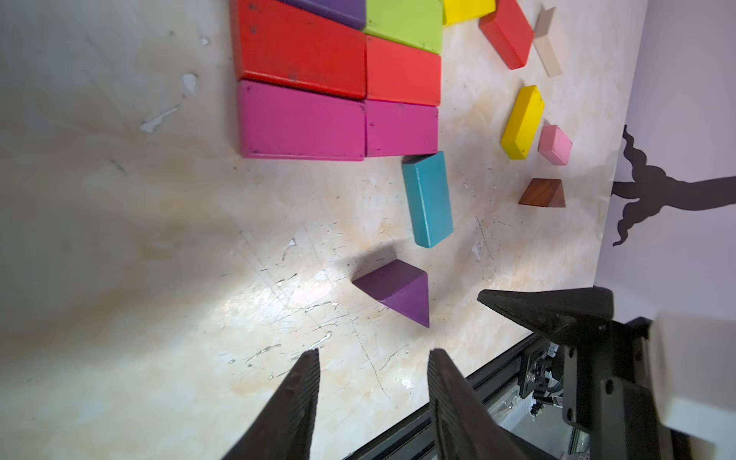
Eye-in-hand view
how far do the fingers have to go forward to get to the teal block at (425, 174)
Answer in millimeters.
Roughly 107 mm.
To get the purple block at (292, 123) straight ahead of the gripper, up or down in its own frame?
Up.
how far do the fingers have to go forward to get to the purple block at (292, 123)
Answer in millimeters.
Roughly 61 mm.
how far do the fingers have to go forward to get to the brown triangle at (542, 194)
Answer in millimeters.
Roughly 206 mm.
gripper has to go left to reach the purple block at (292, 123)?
Yes.
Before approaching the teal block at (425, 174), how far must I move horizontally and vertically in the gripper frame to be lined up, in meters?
Right by 0.038 m / up by 0.035 m.
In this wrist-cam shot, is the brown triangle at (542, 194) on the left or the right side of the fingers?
Right.
